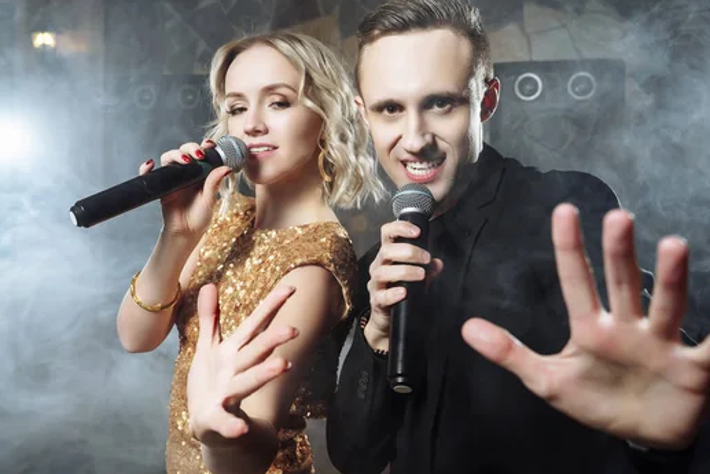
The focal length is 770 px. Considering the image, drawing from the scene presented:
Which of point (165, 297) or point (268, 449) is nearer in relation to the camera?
point (268, 449)

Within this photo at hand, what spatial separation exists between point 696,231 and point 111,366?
134 centimetres

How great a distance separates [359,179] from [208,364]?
0.49m

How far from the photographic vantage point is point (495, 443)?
1.23 meters

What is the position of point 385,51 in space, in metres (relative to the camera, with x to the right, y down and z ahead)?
(0.05, -0.29, 1.22)

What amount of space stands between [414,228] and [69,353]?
1186 millimetres

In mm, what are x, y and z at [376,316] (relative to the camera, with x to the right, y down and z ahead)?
(32, 114, 1103)

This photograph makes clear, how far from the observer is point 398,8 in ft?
3.94

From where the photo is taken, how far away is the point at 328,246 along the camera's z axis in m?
1.26

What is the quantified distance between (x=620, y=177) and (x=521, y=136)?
0.21m

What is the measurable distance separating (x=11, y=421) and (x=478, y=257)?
140 centimetres

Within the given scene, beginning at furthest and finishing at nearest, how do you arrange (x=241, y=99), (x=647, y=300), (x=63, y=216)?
(x=63, y=216), (x=241, y=99), (x=647, y=300)

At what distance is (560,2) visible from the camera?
1.59 m

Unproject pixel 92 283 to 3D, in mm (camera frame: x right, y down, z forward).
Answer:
(-629, 112, 1861)

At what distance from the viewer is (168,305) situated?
137 centimetres

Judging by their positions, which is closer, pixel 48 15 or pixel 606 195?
pixel 606 195

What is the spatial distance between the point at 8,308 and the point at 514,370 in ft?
5.21

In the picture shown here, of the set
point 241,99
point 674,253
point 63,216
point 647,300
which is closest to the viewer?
point 674,253

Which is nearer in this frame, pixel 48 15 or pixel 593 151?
pixel 593 151

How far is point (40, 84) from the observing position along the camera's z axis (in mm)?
1911

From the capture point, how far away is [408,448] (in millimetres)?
1257

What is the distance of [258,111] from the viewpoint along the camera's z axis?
4.30 feet

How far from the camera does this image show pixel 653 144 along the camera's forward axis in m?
1.54
